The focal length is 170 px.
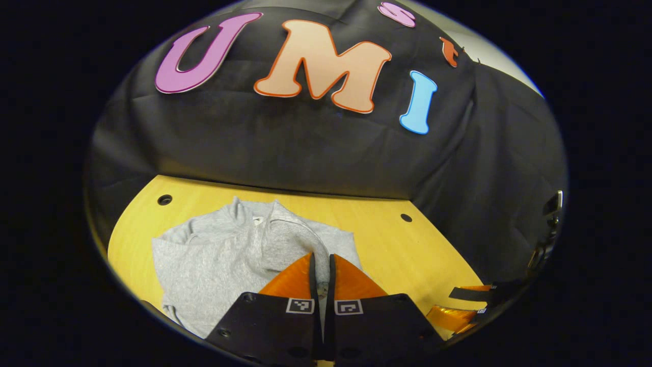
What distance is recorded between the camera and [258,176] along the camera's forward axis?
434 mm

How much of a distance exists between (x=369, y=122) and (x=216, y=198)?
497mm

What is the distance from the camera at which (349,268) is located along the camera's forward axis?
0.111 metres

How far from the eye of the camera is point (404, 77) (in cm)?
35.0

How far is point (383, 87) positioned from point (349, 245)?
1.627 feet

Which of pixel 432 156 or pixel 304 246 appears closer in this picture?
pixel 304 246

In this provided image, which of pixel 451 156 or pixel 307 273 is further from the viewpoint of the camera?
pixel 451 156

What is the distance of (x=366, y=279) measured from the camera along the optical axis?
93 mm

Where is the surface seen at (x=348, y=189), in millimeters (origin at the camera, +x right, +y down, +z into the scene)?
(78, 10, 543)

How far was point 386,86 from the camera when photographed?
0.364m

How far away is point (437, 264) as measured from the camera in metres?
0.344

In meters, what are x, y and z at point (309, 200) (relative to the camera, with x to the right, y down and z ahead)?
(-0.050, 0.046, 0.508)

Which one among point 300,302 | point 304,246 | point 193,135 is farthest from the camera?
point 193,135

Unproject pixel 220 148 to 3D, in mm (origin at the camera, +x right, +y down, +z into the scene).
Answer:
(-279, -118, 357)

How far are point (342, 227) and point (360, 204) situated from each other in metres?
0.164

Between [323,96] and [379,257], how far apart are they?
482mm

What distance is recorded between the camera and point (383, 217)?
527 millimetres

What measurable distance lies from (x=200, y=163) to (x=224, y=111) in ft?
0.585

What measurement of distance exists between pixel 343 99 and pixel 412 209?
563mm

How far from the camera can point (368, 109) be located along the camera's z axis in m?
0.402

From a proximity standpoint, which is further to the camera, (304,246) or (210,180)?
(210,180)

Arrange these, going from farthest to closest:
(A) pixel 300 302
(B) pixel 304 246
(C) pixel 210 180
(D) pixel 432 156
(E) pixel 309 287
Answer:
(D) pixel 432 156 > (C) pixel 210 180 > (B) pixel 304 246 > (E) pixel 309 287 > (A) pixel 300 302

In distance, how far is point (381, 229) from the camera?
1.526ft
